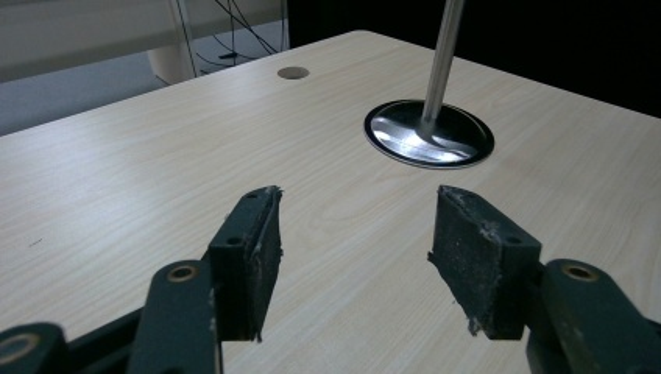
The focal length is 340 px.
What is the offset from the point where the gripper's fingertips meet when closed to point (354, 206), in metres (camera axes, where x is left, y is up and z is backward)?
(-0.012, -0.009, -0.186)

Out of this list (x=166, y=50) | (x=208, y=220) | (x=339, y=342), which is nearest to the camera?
(x=339, y=342)

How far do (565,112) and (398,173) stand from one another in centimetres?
27.7

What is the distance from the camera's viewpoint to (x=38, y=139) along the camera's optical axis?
1.197 ft

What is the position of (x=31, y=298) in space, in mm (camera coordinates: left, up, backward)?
(201, -75, -226)

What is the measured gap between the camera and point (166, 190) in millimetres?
308

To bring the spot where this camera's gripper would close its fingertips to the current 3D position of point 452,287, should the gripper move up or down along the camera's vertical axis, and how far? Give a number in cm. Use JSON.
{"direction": "down", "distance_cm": 1.9}

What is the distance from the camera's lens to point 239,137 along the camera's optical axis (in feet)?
1.238

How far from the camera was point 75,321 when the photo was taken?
0.703 ft

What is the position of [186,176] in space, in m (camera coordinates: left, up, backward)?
(0.139, 0.010, -0.324)

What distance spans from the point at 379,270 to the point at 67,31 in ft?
5.290

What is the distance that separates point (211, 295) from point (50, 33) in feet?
5.552

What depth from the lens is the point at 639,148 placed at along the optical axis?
0.383m

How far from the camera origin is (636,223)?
11.62 inches

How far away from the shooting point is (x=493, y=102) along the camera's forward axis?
1.510 feet

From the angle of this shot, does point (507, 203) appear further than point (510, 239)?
Yes

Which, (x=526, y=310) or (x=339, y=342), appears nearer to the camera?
(x=526, y=310)

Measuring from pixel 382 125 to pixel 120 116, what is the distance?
1.032 feet

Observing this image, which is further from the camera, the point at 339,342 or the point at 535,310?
the point at 339,342

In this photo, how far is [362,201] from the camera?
30.4 centimetres

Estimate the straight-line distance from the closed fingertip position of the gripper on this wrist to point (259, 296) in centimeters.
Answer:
4.7

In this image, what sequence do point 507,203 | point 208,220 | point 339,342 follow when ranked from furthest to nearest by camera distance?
point 507,203 → point 208,220 → point 339,342

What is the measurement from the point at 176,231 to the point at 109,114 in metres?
0.234

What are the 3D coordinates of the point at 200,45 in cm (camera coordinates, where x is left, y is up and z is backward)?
(83.8, 90.9, -216.5)

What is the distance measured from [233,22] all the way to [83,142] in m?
1.458

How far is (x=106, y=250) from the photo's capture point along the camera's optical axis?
0.257 m

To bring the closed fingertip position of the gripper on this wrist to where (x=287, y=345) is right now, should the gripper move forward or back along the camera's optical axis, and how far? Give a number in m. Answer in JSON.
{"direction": "forward", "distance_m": 0.093}
